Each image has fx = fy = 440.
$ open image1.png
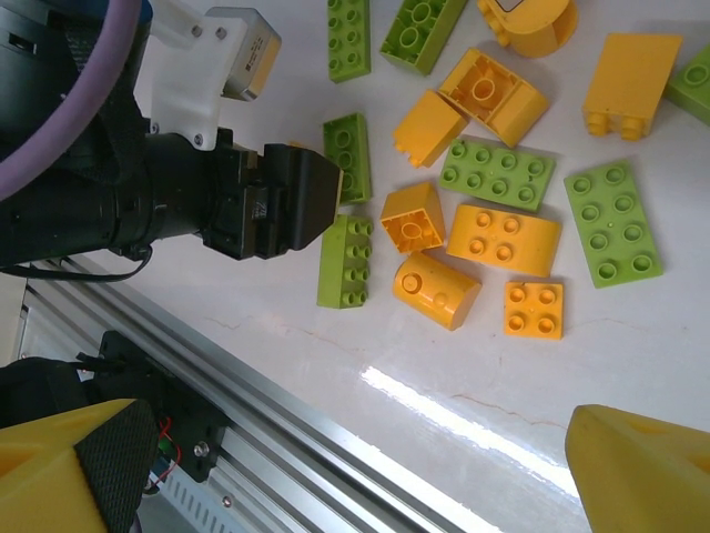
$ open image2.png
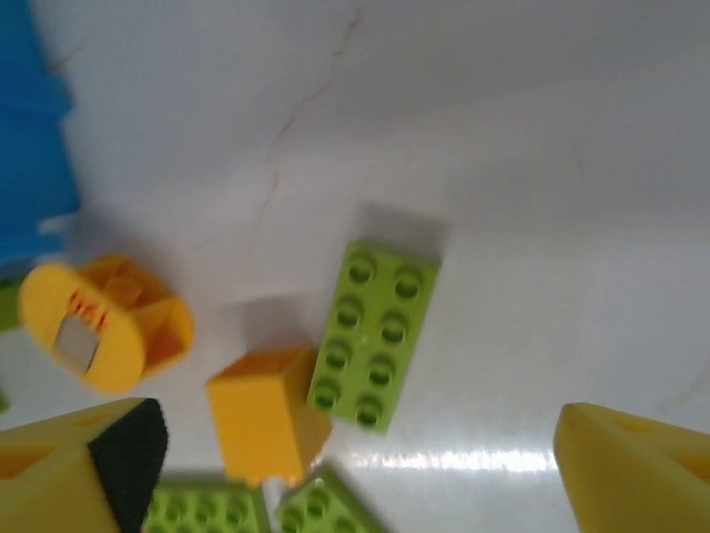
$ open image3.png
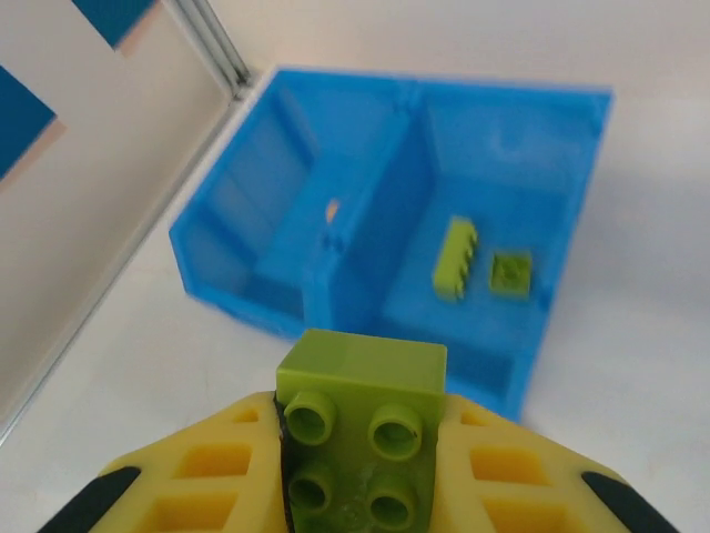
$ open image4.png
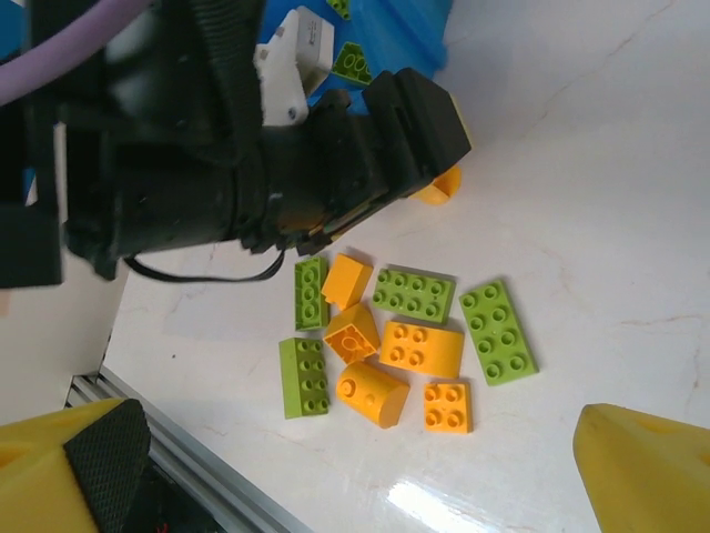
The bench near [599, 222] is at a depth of 26.7cm.
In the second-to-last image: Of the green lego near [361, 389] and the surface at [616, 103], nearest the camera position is the green lego near [361, 389].
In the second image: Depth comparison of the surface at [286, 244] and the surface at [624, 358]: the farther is the surface at [286, 244].
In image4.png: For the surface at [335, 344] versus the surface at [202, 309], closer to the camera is the surface at [335, 344].
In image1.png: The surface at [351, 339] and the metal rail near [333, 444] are 8.4cm apart.
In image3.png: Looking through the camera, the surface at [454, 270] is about 36.6cm away.
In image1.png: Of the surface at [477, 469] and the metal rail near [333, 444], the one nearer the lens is the surface at [477, 469].
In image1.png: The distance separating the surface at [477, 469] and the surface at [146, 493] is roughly 35.3cm.
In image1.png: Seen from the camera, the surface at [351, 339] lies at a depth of 32.4cm.
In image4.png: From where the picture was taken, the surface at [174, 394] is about 50.8cm away.
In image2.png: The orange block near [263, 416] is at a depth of 15.3cm.
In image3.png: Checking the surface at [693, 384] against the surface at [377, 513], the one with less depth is the surface at [377, 513].
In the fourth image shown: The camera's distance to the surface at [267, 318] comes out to 43.4cm.
